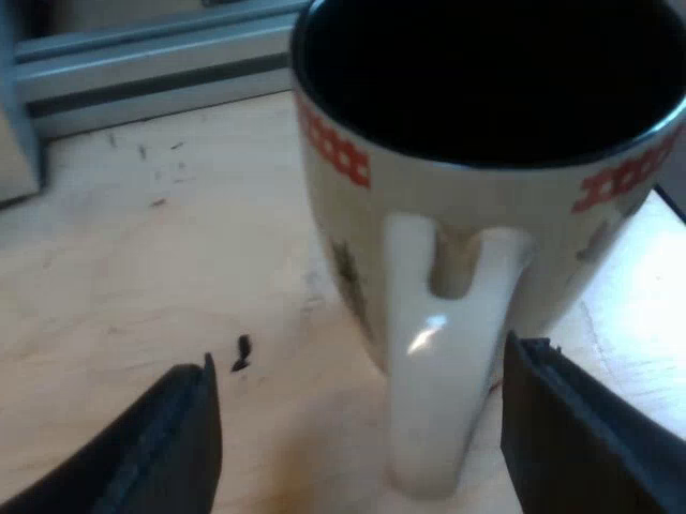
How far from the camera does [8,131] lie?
0.233 m

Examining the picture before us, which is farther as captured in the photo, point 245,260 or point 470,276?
point 245,260

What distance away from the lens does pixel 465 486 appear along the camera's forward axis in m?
0.174

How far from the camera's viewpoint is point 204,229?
24.3cm

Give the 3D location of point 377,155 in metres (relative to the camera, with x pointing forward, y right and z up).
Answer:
(0.115, 0.004, 0.020)

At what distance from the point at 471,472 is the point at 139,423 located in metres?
0.113

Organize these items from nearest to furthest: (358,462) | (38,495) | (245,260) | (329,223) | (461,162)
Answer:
(38,495) → (461,162) → (329,223) → (358,462) → (245,260)

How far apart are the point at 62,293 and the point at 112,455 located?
161 millimetres

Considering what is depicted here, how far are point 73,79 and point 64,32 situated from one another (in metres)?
0.095

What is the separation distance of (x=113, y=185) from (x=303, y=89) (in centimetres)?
15.9

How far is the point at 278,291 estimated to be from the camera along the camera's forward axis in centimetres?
22.2

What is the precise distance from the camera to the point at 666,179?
9.86 inches

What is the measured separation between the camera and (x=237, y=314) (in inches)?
8.50

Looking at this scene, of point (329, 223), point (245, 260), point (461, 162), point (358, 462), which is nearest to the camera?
point (461, 162)

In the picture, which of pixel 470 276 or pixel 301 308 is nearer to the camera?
pixel 470 276

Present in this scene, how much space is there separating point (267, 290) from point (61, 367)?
0.222ft

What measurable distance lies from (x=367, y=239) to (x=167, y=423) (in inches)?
2.28

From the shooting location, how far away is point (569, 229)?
0.395ft

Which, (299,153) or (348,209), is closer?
(348,209)

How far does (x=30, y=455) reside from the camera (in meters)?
0.185

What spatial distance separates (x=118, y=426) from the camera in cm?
8.7

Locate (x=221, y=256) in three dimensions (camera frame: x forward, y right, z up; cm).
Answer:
(23.4, -4.7, 0.4)

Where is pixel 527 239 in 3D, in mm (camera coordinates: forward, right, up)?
(118, 32, 5)
